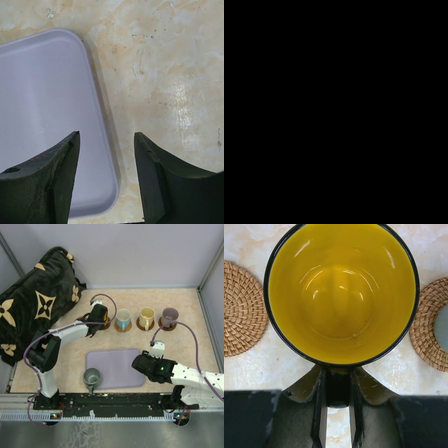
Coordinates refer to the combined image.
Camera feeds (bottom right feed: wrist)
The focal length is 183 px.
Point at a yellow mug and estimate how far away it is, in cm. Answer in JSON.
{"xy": [342, 294], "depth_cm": 13.9}
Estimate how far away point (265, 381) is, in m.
0.198
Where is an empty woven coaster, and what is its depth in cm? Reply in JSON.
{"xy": [226, 308], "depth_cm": 18.6}
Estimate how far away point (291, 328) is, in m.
0.110
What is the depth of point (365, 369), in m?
0.202
